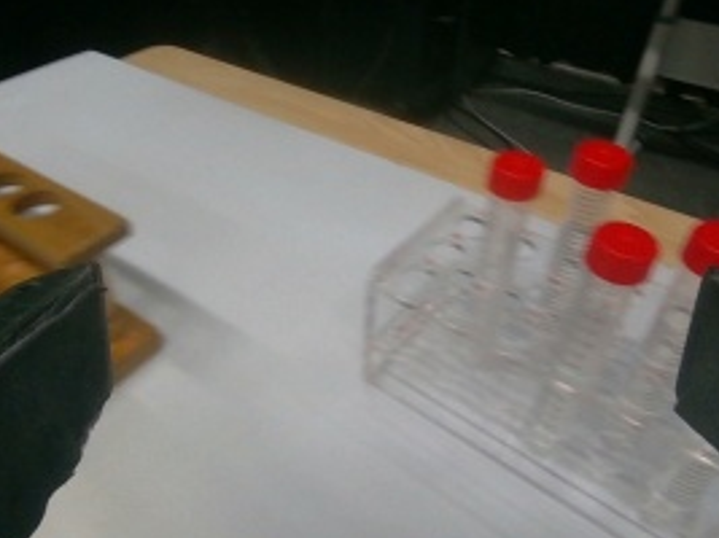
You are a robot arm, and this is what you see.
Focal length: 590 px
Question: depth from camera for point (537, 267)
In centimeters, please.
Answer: Depth: 37.1 cm.

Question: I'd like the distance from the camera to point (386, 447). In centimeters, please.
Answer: Looks like 27.4 cm.

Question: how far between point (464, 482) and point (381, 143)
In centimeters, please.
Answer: Looks like 33.5 cm.

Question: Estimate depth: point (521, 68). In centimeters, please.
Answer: Estimated at 213.0 cm.

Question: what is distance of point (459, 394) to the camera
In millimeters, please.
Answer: About 295 mm.

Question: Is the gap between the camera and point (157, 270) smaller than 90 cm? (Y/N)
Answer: Y

